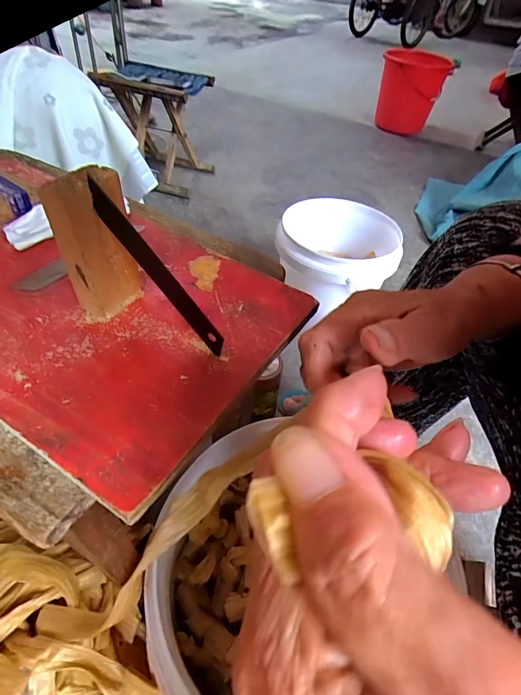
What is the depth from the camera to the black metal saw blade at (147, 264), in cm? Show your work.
Opposite edges: (88, 186), (222, 347)
Physical size across the line of sight ≈ 10.6 cm
Apparent size = √((222 - 88)² + (347 - 186)²) = 209 px
Focal length ≈ 380 px
Depth = focal length × physical size / apparent size = 380 × 10.6 / 209 = 19.3 cm
